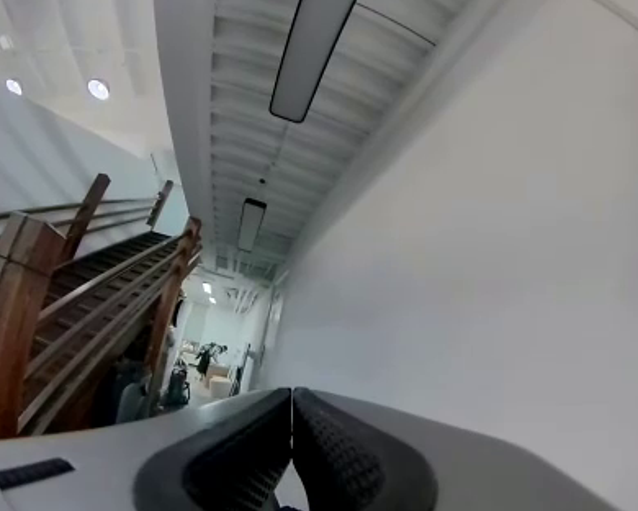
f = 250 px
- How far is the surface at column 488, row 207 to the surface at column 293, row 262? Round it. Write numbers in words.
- two hundred fifty centimetres
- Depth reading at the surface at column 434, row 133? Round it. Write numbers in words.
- ninety centimetres
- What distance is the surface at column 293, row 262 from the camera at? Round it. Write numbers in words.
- two hundred ninety-seven centimetres
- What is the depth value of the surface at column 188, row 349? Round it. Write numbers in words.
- three hundred sixty-eight centimetres
